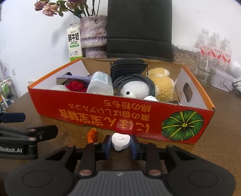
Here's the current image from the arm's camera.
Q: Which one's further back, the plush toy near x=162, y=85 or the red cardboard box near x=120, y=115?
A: the plush toy
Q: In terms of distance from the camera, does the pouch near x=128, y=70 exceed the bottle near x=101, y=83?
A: yep
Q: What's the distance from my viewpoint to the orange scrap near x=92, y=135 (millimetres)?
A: 167 mm
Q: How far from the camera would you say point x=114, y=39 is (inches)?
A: 17.4 in
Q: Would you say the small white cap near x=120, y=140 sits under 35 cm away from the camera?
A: yep
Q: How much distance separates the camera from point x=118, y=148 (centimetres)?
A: 14.6 cm
